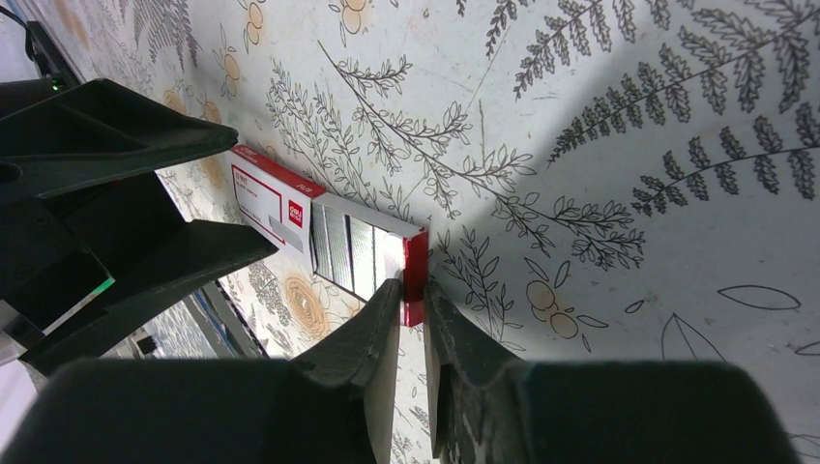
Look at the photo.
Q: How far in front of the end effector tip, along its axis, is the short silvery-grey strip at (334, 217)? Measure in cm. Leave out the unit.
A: 2.7
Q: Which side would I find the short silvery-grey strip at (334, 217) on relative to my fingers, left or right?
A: left
